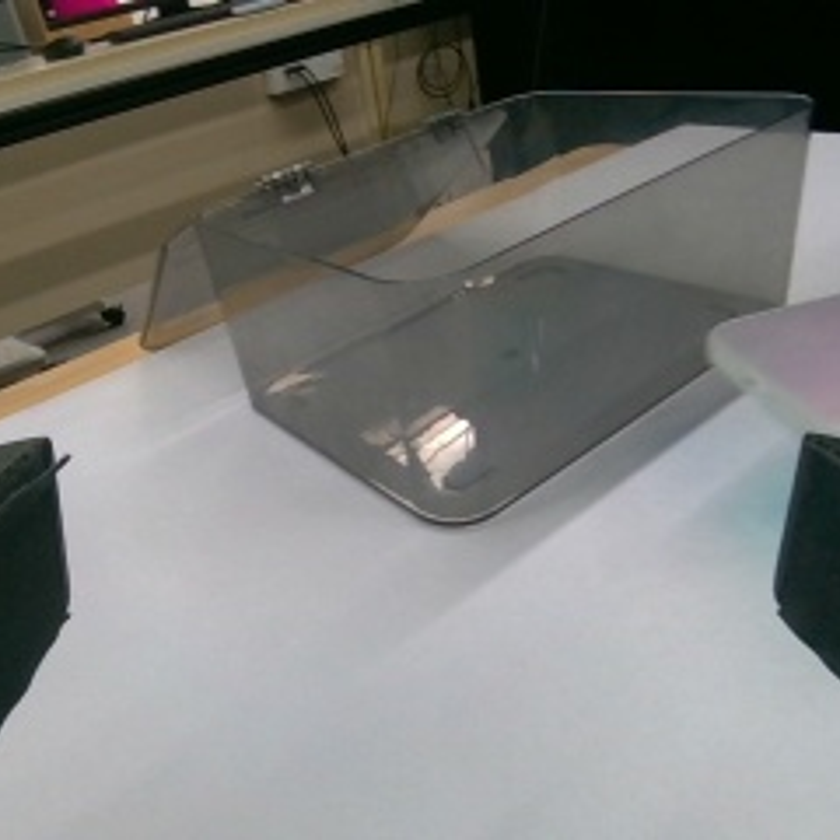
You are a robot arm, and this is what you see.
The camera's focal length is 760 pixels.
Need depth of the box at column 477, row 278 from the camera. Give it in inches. I'd estimate 9.1in.
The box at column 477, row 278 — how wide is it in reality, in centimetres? Something like 25.3cm.
